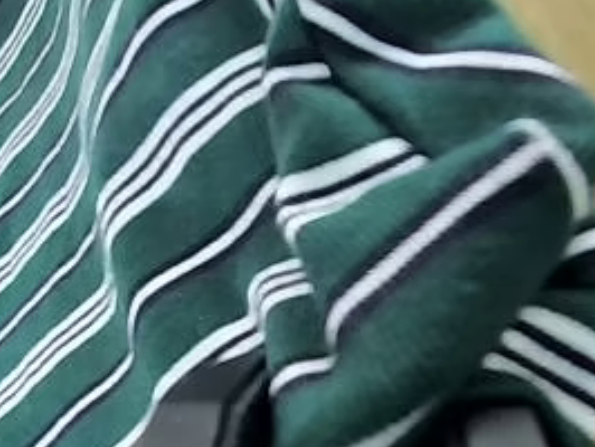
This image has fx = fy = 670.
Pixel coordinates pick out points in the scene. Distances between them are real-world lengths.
d(the spot at pixel <220, 282>, the spot at pixel <150, 432>): 4.5 cm
far object the spot at pixel <61, 358> vs the spot at pixel <323, 434>: the spot at pixel <61, 358>
the spot at pixel <108, 385> / the spot at pixel <61, 358> distance: 2.2 cm
farther of the spot at pixel <233, 278> and the spot at pixel <150, 432>: the spot at pixel <233, 278>
the spot at pixel <520, 276> depth estimate: 6.6 cm
true distance the spot at pixel <323, 434> to the spot at pixel <520, 276>: 2.5 cm
the spot at pixel <220, 282> depth (from camera): 11.1 cm
